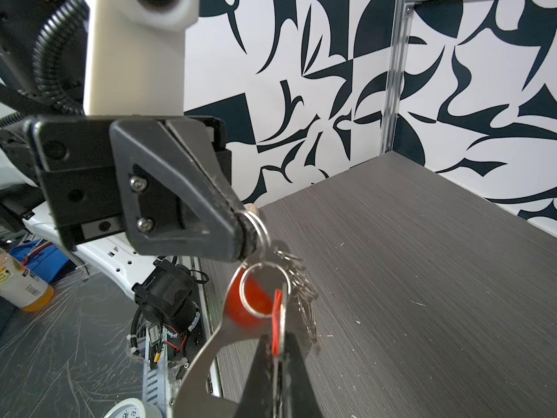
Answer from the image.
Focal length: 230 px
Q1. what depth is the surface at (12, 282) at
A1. 51.5 centimeters

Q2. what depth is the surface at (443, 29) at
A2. 58.1 centimeters

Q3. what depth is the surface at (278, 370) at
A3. 7.6 centimeters

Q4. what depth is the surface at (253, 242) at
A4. 9.1 centimeters

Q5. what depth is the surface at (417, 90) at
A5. 69.4 centimeters

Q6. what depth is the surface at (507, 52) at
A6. 48.6 centimeters

